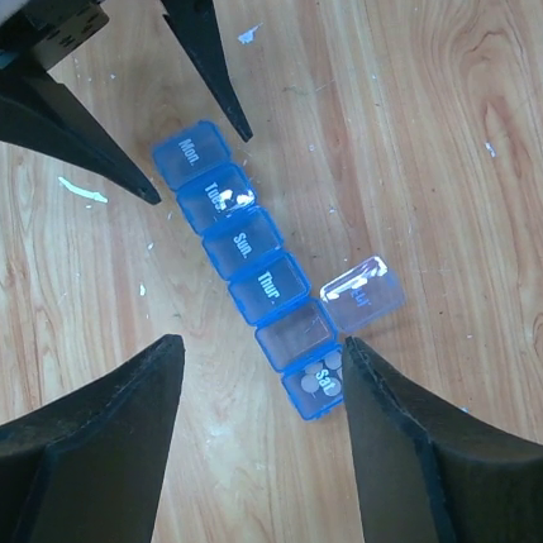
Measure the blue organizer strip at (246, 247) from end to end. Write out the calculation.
Physical size ≈ 16.8 cm
Endpoints: (180, 132), (336, 404)
Apparent size = √((336 - 180)² + (404 - 132)²) = 314 px
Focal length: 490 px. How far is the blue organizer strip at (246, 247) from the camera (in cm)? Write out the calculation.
Depth = focal length · physical size / apparent size = 490 · 16.8 / 314 = 26.2 cm
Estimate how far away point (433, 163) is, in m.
0.284
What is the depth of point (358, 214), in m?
0.284
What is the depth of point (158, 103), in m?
0.297
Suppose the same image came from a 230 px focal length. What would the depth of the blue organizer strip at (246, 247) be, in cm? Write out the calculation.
Depth = focal length · physical size / apparent size = 230 · 16.8 / 314 = 12.3 cm
